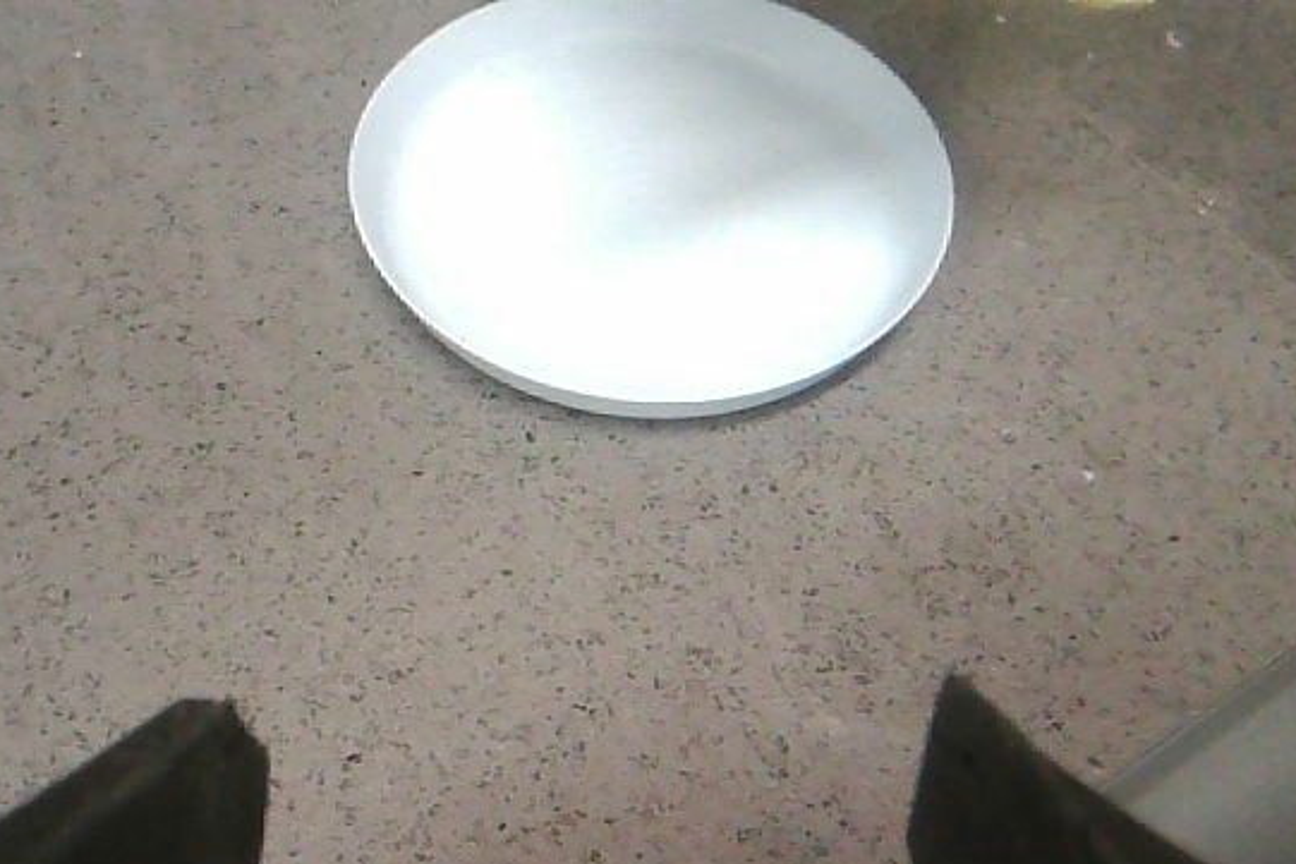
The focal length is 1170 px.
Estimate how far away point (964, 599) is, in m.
0.306
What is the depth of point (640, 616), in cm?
30.0
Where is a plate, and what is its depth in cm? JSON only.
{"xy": [655, 209], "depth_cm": 37.4}
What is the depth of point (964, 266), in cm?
36.9
